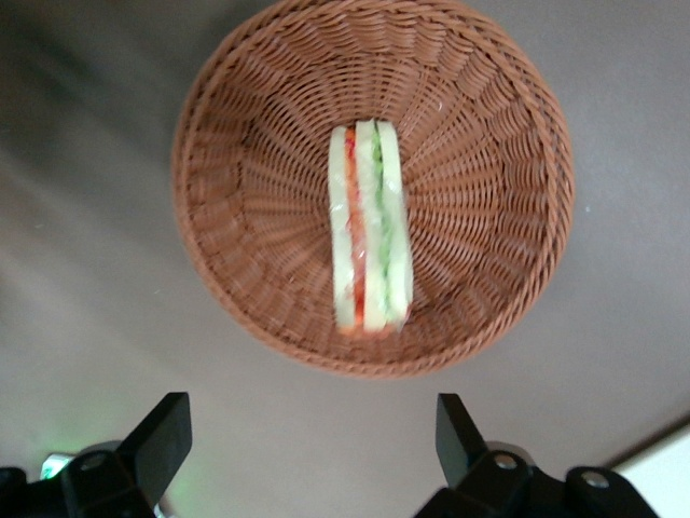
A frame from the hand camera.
the point at (63,289) vs the point at (482,189) depth delta (cm)	13
farthest of the point at (183,113) and the point at (578,478)	point at (183,113)
the wrapped sandwich near (370,223) depth estimate (cm)	27
camera-to-point at (647,266) distance (cm)	34
the point at (515,248) depth from viewpoint (cm)	32
lens-to-point at (110,466) distance (cm)	10
3D dist the wrapped sandwich near (370,223) to the point at (482,189) (cm)	11
